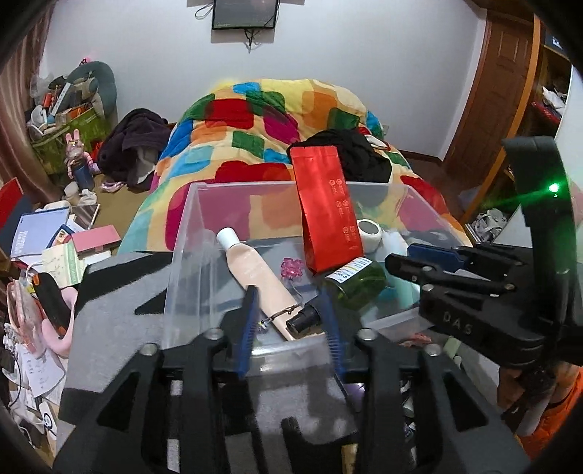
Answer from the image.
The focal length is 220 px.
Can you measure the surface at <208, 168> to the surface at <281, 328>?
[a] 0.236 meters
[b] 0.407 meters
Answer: b
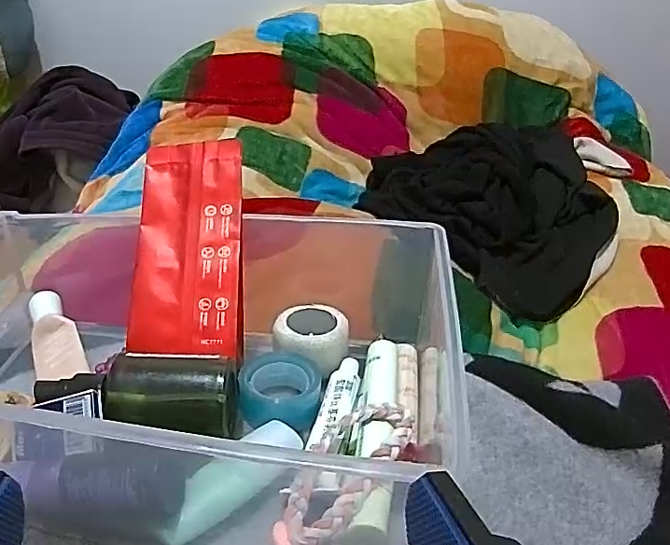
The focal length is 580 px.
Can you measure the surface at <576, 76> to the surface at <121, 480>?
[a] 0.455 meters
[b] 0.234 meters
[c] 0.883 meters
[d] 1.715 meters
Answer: c
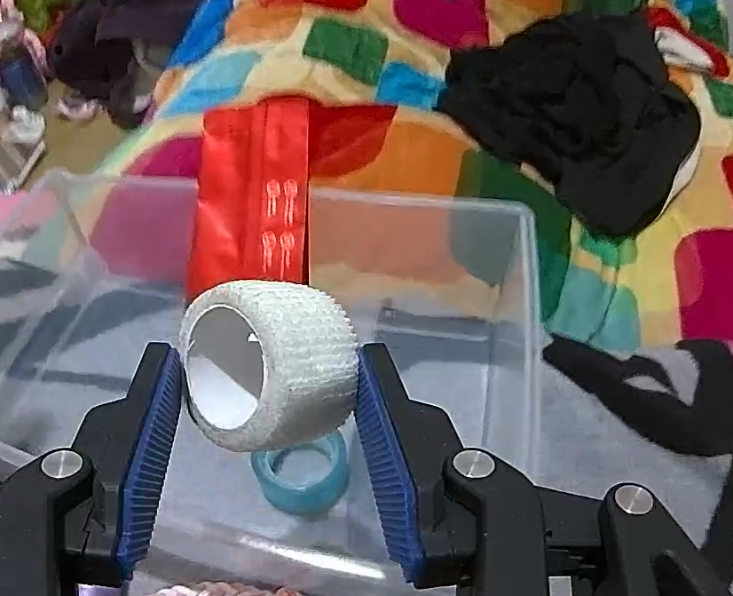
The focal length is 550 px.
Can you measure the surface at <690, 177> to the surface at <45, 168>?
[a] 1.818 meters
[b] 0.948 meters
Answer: b
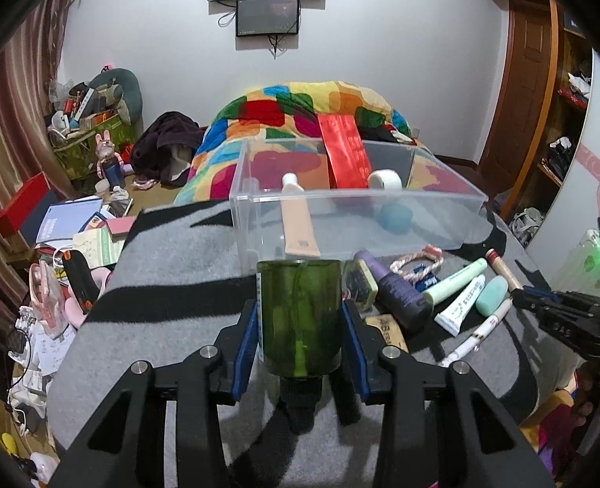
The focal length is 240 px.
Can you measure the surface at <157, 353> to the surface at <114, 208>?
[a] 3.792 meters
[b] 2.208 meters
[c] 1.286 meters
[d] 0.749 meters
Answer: d
